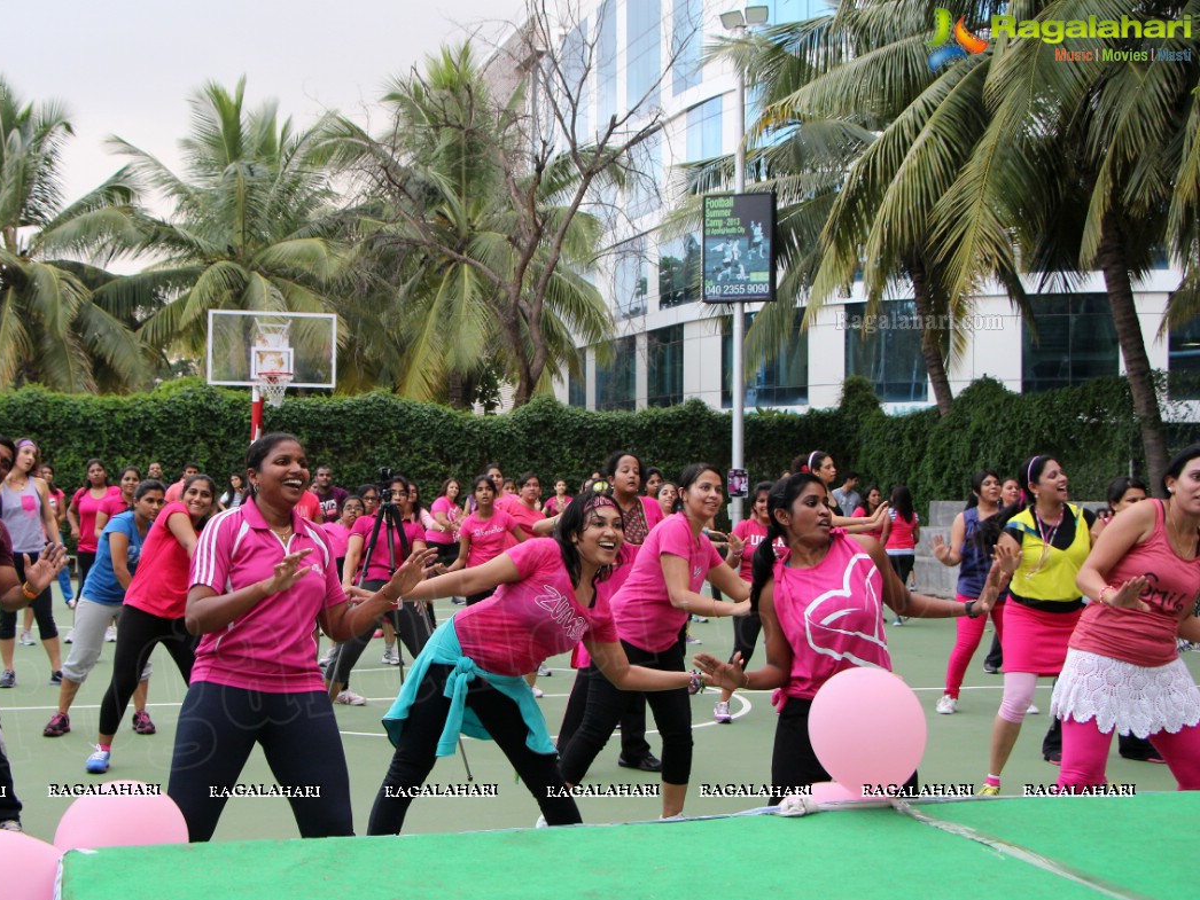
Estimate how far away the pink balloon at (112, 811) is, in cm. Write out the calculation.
Endpoints: (53, 838), (187, 830)
Physical size ≈ 34.3 cm
Size in the image = sqrt((187 - 53)^2 + (838 - 830)^2) = 134 px
Focal length ≈ 1190 px
Distance = focal length * physical size / size in the image = 1190 * 34.3 / 134 = 304.6 cm
